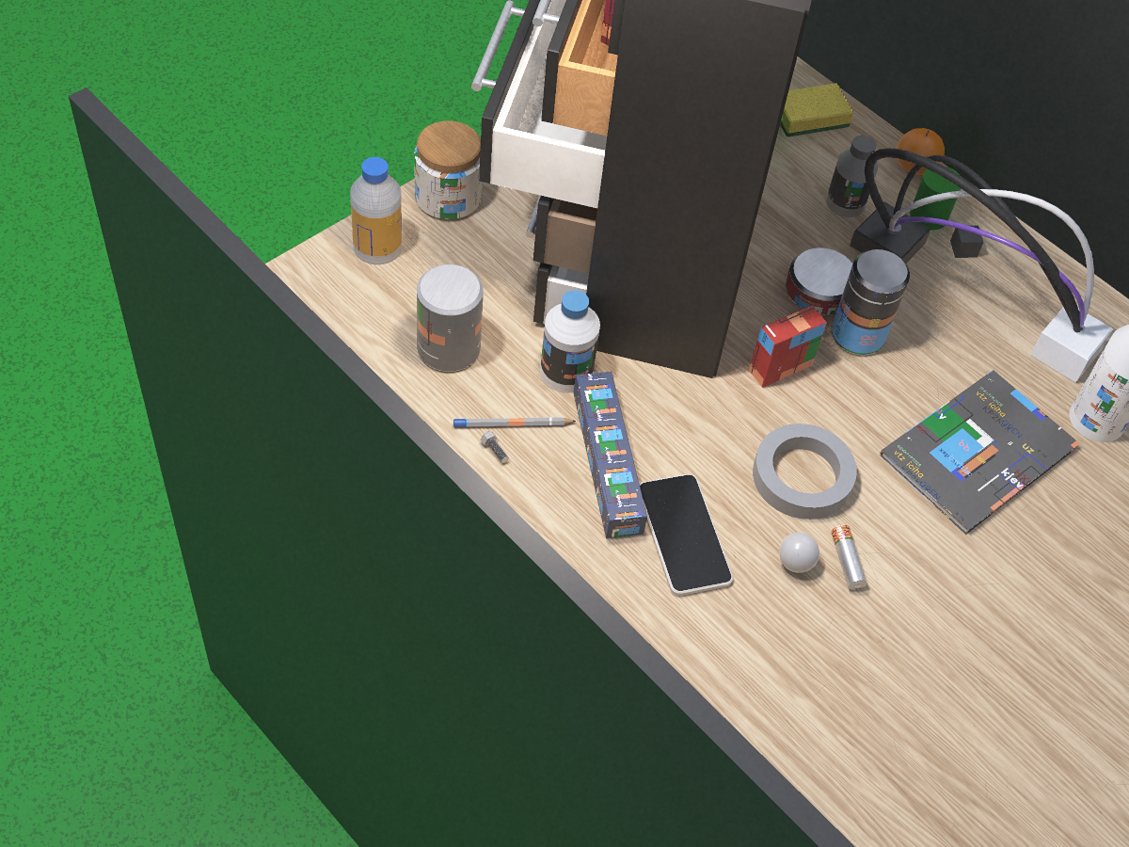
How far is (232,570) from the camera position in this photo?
6.539ft

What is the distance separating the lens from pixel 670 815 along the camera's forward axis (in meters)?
1.280

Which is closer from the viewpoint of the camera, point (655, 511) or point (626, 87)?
point (626, 87)

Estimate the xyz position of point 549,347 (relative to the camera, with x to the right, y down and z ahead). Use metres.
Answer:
(-0.016, -0.085, 1.718)

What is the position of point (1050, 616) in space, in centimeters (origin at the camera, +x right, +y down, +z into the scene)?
(52.0, 20.7, 164.1)

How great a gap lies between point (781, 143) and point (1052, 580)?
69.8 cm

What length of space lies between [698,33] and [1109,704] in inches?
31.64

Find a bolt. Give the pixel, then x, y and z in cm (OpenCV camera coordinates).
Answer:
(494, 445), at (-7.8, 2.5, 170.3)

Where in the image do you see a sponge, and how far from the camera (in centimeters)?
(816, 110), 203.7 centimeters

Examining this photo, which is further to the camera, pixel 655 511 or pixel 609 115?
pixel 655 511

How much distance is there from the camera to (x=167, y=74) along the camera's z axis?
10.691ft

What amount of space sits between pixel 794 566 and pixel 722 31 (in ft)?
1.853

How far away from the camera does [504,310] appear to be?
1.833 meters

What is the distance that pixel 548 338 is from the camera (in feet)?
5.607

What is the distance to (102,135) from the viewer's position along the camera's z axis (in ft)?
4.801

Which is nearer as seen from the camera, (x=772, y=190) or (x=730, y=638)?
(x=730, y=638)

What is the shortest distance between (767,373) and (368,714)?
0.631 m

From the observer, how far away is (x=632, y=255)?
166.3 centimetres

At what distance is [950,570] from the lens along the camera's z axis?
166.6cm
